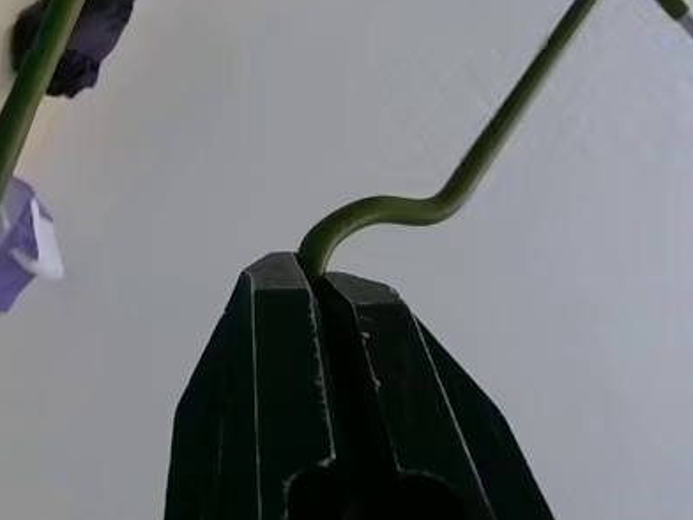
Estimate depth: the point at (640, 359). 67.1 cm
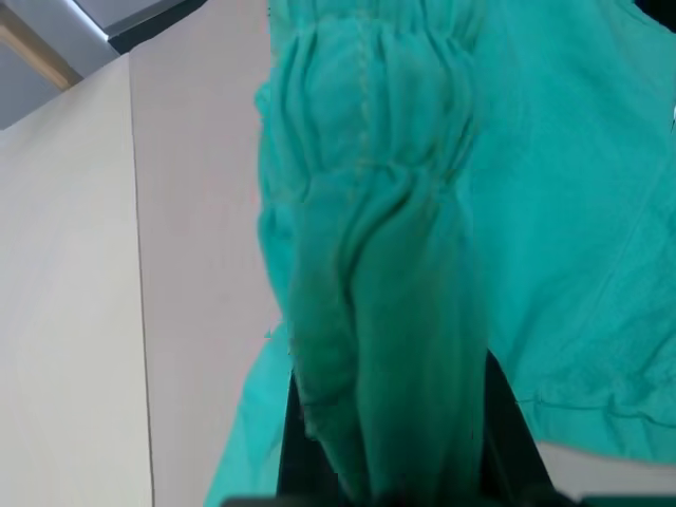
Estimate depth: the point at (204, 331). 26.6 cm
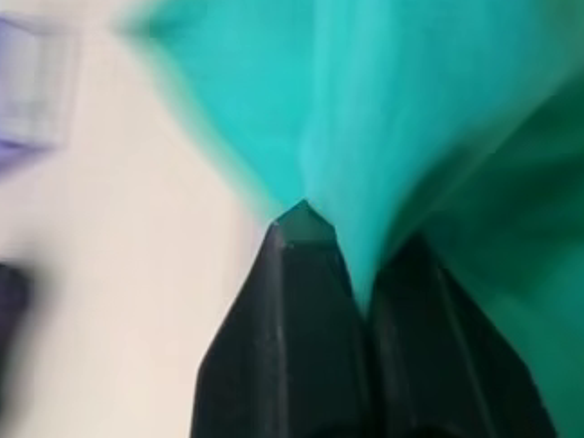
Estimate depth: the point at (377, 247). 7.0 cm
